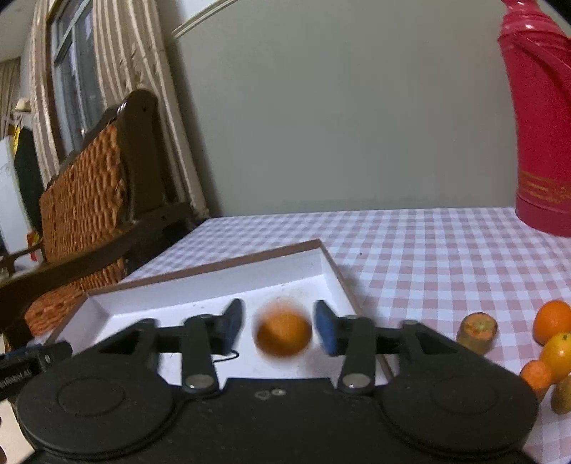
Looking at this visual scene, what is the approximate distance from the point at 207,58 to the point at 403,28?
0.452m

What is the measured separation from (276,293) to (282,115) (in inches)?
15.28

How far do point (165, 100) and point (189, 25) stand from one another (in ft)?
0.739

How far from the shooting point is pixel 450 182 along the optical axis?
40.2cm

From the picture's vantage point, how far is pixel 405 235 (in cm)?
34.6

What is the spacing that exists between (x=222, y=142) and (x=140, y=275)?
37.0cm

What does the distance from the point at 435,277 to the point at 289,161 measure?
1.299 feet

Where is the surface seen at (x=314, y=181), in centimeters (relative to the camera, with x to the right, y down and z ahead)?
(7.3, -12.4, 54.3)

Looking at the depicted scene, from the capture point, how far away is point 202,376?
0.059 m

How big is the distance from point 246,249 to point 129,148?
408 mm

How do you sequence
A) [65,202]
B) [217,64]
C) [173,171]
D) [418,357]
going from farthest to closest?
[65,202] → [173,171] → [217,64] → [418,357]

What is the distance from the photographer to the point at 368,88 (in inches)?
15.95

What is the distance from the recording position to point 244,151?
23.39 inches

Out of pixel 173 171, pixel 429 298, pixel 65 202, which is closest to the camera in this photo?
pixel 429 298

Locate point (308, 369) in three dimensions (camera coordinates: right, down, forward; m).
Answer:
(0.022, 0.098, 0.186)

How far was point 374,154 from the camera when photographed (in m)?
0.456

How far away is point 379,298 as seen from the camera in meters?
0.244

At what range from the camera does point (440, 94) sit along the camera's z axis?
34.4cm

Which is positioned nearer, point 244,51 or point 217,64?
point 244,51

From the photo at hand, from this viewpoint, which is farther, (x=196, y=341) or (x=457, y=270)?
(x=457, y=270)

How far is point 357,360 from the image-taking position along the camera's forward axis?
6.6 centimetres

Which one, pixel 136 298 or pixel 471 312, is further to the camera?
pixel 136 298

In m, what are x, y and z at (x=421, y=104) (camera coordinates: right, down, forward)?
(0.247, -0.239, 0.370)
